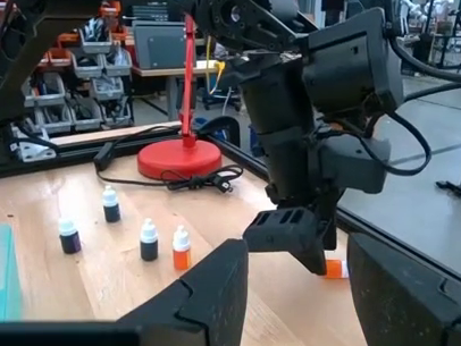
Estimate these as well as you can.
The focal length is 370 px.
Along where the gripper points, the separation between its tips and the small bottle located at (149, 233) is 25.7 centimetres.
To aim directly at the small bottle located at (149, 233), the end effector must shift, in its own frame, down.
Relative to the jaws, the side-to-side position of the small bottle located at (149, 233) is 13.4 centimetres to the left.
